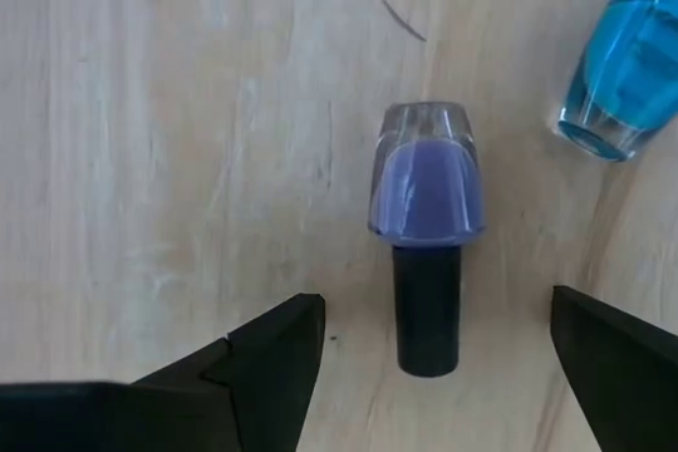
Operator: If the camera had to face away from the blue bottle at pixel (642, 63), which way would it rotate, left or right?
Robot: left
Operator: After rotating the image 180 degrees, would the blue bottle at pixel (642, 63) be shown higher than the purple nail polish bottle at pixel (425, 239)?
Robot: no
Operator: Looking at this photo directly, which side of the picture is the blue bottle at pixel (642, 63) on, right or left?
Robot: right
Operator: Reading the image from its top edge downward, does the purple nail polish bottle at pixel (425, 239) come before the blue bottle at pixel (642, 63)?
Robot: no
